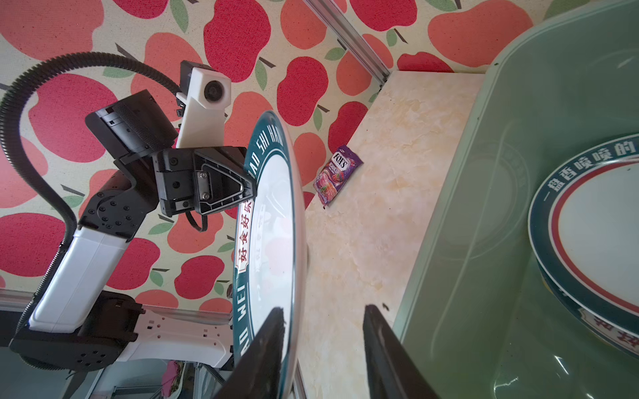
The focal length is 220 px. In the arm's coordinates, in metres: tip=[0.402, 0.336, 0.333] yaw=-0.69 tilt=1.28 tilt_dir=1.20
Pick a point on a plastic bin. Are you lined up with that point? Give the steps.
Plastic bin: pixel (491, 337)
Going straight down, the gripper lands at: (321, 317)
Offset right in the image ≈ -0.009 m, ignoring height (the point only appears right of the landing spot because of the viewpoint)
Offset up in the image ≈ 0.015 m, ignoring height (the point only appears below the landing spot because of the viewpoint)
Image right, in the arm's axes = (cos(yaw), sin(yaw)) = (cos(-0.69), sin(-0.69)) = (0.771, -0.637)
Image up, in the arm's axes = (-sin(yaw), cos(yaw)) = (0.637, 0.771)
Move = offset right * image right + offset up * image up = -0.009 * (0.771, -0.637) + 0.015 * (0.637, 0.771) = (0.003, 0.017) m
Goal = tip + move = (0.402, 0.336) + (0.003, 0.017) = (0.405, 0.353) m
Length of the move = sqrt(0.003^2 + 0.017^2) = 0.017 m
Lined up (within 0.02 m)? 0.017 < 0.02, so yes
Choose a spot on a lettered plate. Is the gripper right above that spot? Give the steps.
Lettered plate: pixel (269, 270)
Going straight down, the gripper lands at: (321, 317)
Offset right in the image ≈ -0.080 m
Offset up in the image ≈ 0.045 m
Image right, in the arm's axes = (cos(yaw), sin(yaw)) = (cos(-0.69), sin(-0.69)) = (0.771, -0.637)
Image up, in the arm's axes = (-sin(yaw), cos(yaw)) = (0.637, 0.771)
Move = offset right * image right + offset up * image up = -0.080 * (0.771, -0.637) + 0.045 * (0.637, 0.771) = (-0.033, 0.086) m
Goal = tip + move = (0.402, 0.336) + (-0.033, 0.086) = (0.369, 0.422) m
Length of the move = sqrt((-0.033)^2 + 0.086^2) = 0.092 m
Lined up (within 0.02 m)? 0.092 >= 0.02, so no
